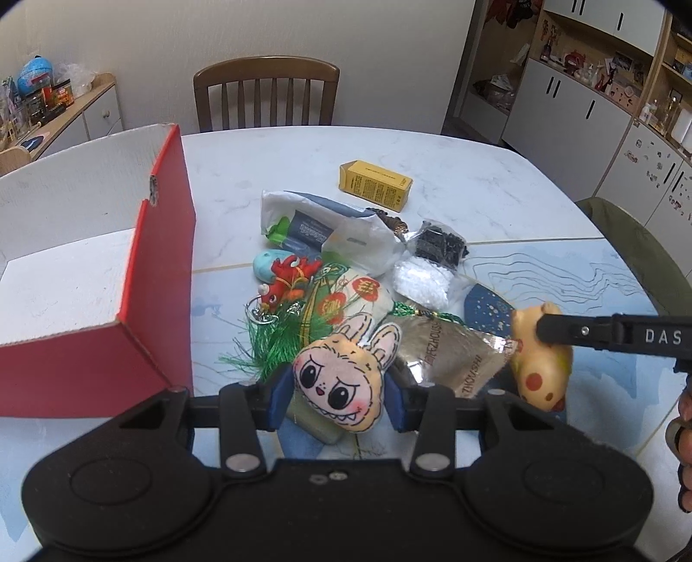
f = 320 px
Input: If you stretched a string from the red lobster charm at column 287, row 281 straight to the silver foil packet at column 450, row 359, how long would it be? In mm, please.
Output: roughly 128 millimeters
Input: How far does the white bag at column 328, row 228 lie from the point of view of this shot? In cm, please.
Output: roughly 24.7 centimeters
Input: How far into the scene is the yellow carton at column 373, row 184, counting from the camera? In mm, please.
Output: roughly 335 millimeters
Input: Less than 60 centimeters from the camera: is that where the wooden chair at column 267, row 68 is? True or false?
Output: false
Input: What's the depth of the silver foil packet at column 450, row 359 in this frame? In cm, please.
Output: roughly 17.0 centimeters
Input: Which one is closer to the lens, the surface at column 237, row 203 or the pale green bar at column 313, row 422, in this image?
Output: the pale green bar at column 313, row 422
